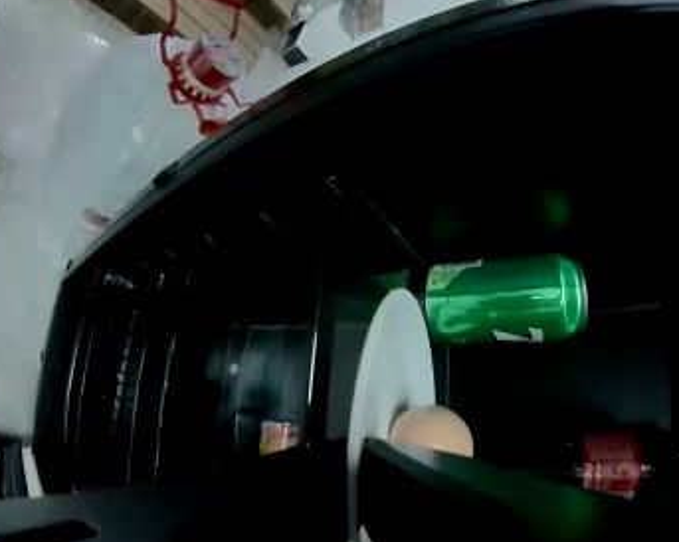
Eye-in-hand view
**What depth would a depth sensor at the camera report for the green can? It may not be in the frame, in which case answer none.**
Approximately 6.8 inches.

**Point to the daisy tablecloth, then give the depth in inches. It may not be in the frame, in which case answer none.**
none

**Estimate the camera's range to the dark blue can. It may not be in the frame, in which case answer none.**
none

